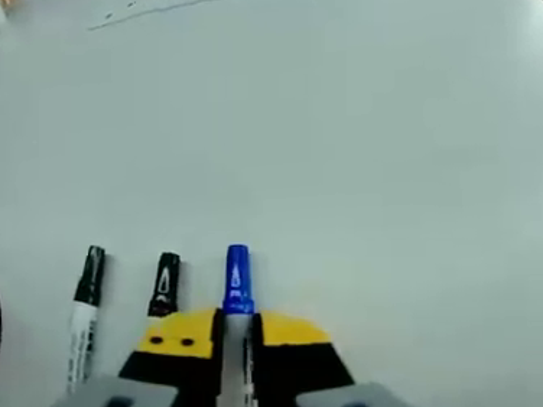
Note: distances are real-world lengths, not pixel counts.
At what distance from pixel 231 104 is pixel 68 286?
15.7 centimetres

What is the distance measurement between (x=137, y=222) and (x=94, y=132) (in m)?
0.10

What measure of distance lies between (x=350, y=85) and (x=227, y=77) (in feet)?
0.29

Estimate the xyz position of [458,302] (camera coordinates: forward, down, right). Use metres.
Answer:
(0.122, 0.051, 0.091)

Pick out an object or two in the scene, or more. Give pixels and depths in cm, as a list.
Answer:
- white table (387,106): 18.1 cm
- ruler-like strip (198,0): 28.5 cm
- blue-capped marker (237,282): 12.4 cm

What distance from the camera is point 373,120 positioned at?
177mm

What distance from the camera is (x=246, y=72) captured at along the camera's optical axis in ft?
0.69

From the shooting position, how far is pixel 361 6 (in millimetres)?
245

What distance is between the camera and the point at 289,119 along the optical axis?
0.18 meters

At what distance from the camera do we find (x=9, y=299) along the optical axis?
0.14 metres

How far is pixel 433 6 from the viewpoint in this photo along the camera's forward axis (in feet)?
0.80

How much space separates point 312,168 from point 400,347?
0.10 metres

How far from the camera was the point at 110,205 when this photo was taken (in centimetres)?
16.7

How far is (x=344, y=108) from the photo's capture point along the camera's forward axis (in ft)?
0.60

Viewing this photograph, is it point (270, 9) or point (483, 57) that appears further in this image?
point (270, 9)

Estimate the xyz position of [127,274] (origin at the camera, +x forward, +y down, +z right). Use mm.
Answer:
(145, 40, -74)

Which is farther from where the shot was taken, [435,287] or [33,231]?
[33,231]

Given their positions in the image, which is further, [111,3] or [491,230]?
[111,3]
